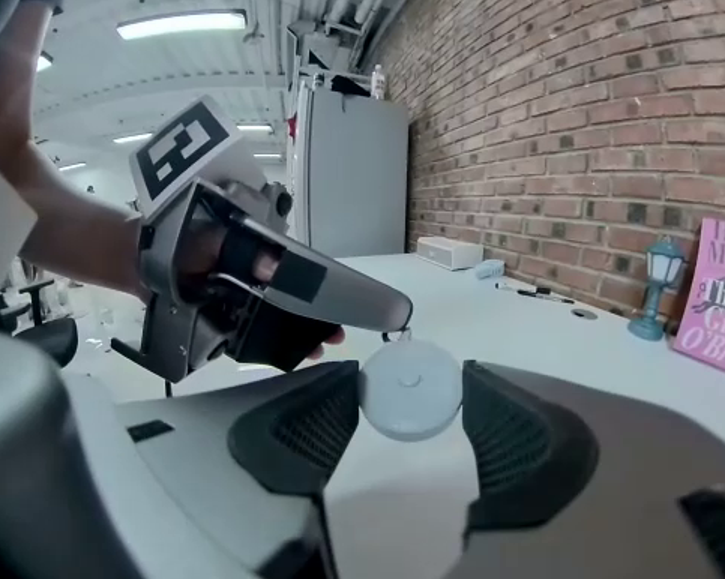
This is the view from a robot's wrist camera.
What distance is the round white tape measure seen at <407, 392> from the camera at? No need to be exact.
About 95 millimeters
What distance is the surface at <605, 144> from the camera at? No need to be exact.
About 252 millimeters
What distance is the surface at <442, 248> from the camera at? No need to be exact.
About 724 millimeters
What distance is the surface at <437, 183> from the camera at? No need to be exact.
About 907 millimeters
